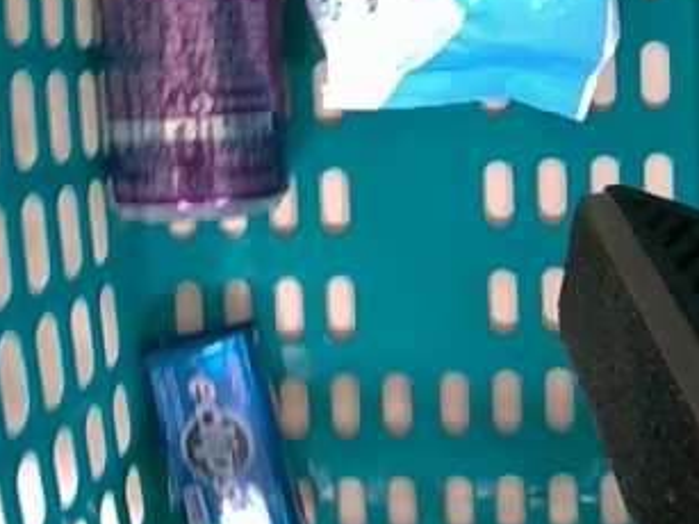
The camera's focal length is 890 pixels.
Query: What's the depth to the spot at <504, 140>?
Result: 302 millimeters
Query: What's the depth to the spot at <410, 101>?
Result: 276 millimeters
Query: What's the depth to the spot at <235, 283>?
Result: 314 millimeters
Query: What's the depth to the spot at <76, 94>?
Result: 259 millimeters
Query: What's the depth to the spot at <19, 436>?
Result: 235 millimeters
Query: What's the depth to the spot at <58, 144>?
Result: 250 millimeters
